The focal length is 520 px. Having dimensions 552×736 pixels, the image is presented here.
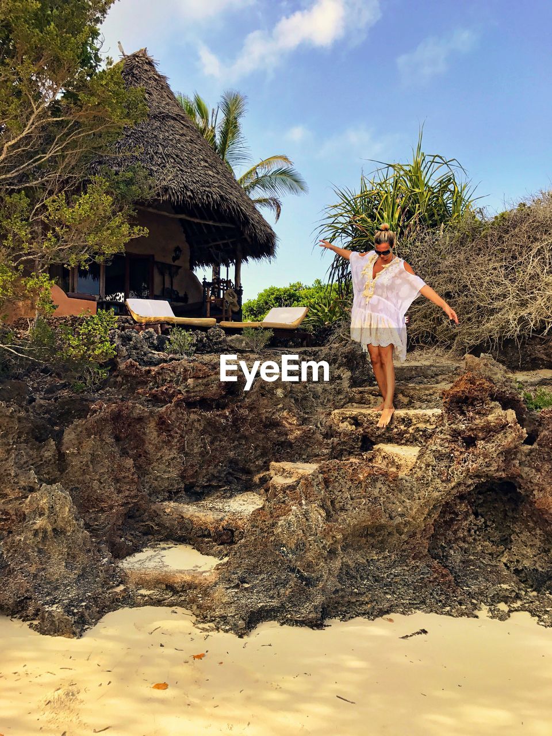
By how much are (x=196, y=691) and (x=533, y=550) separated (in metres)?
2.42

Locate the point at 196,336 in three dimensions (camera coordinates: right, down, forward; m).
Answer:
(-1.24, -0.49, 8.15)

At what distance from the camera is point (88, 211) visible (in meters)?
4.97

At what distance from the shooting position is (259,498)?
14.8 ft

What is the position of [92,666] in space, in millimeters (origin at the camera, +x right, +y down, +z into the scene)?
(-904, 1472, 2582)

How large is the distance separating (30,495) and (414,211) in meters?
7.74

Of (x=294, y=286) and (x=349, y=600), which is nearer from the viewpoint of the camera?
(x=349, y=600)

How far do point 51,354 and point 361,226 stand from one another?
5982mm

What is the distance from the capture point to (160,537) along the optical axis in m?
4.06

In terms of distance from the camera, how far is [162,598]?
10.6ft

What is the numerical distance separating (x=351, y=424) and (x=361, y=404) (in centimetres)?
59

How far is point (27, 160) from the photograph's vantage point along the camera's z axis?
223 inches

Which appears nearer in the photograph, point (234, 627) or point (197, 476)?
point (234, 627)

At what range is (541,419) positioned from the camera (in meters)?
3.79

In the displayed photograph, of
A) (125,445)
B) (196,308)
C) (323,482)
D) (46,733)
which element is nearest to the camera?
(46,733)

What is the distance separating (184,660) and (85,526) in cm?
150

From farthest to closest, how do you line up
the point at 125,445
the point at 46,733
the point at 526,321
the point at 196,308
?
the point at 196,308 → the point at 526,321 → the point at 125,445 → the point at 46,733

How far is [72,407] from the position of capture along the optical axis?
4.86m

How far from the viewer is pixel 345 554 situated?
3426 mm

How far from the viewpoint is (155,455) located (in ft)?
14.6

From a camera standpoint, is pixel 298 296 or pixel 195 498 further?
pixel 298 296

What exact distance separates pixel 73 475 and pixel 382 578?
7.80ft

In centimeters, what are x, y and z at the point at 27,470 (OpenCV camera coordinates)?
(-186, 77, 390)
